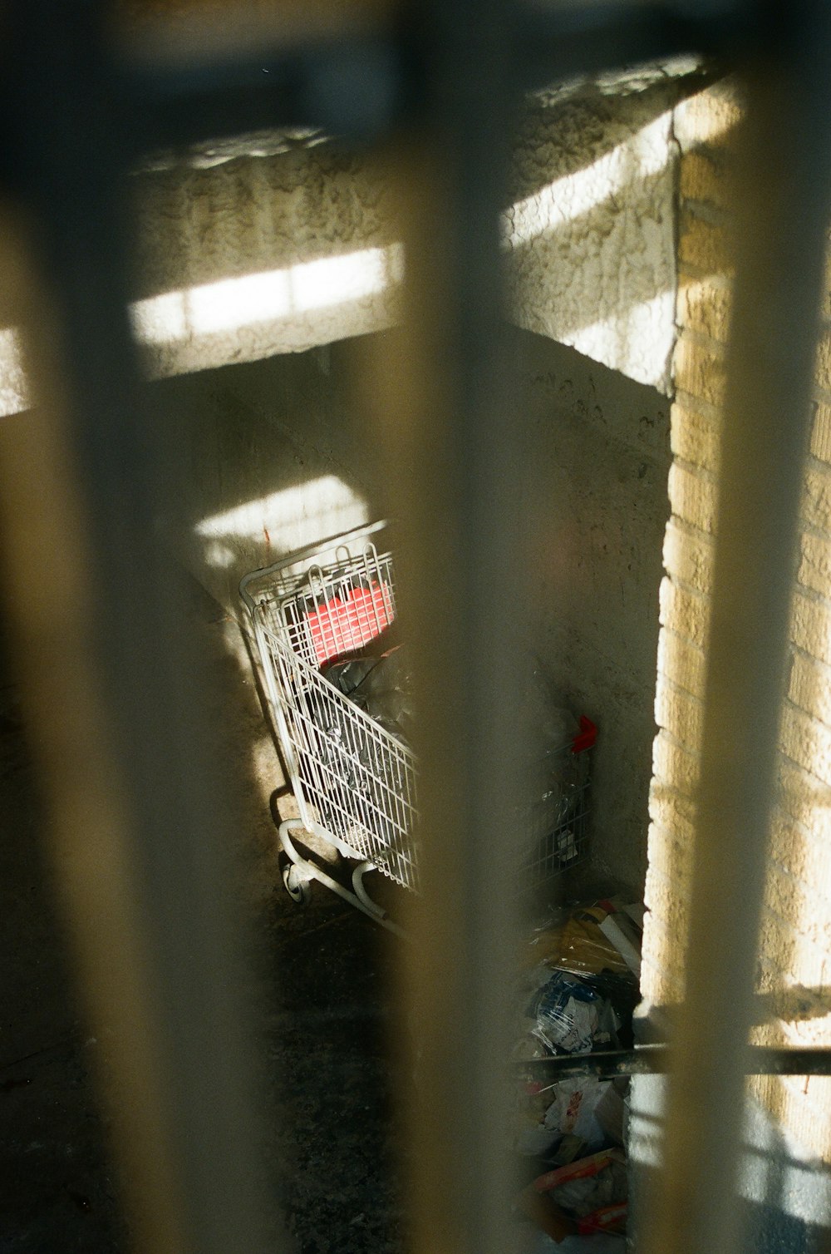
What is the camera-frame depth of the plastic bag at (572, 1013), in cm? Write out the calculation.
Edge pixels: (526, 1016), (617, 1016)
True span across the line of sight ≈ 18.2 cm
Span in pixels = 617 - 526 = 91 px
Focal length ≈ 1200 px
Depth = focal length × true span / span in pixels = 1200 × 18.2 / 91 = 240.0 cm
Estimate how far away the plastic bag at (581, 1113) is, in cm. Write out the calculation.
Edge pixels: (589, 1079), (589, 1148)
True span across the line of sight ≈ 13.6 cm
Span in pixels = 1148 - 1079 = 69 px
Depth = focal length × true span / span in pixels = 1200 × 13.6 / 69 = 236.5 cm
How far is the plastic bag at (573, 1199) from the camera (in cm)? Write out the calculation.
Edge pixels: (530, 1197), (627, 1197)
True span across the line of sight ≈ 18.3 cm
Span in pixels = 627 - 530 = 97 px
Depth = focal length × true span / span in pixels = 1200 × 18.3 / 97 = 226.4 cm
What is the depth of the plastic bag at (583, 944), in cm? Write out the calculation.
Edge pixels: (525, 959), (624, 959)
True span across the line of sight ≈ 21.3 cm
Span in pixels = 624 - 525 = 99 px
Depth = focal length × true span / span in pixels = 1200 × 21.3 / 99 = 258.2 cm
